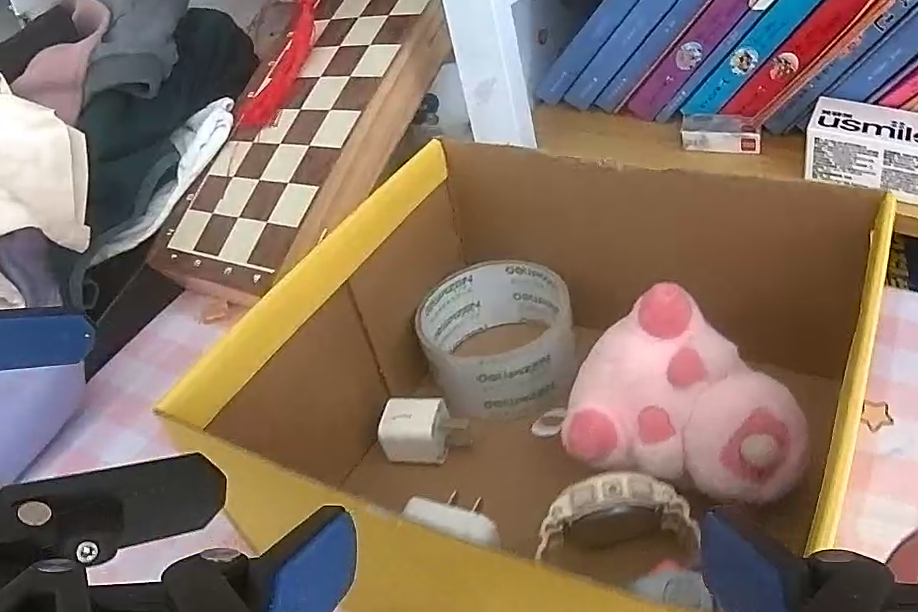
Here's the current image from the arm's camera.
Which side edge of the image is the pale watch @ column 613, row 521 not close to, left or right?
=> left
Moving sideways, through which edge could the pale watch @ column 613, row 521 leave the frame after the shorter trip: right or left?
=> right
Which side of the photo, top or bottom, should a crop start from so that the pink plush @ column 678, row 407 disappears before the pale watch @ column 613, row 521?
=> top
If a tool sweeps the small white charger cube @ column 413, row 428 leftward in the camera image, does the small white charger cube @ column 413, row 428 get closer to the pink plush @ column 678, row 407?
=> no
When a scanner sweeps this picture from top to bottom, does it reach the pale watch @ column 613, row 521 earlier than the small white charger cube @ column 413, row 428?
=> no
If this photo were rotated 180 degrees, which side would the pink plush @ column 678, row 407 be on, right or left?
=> left
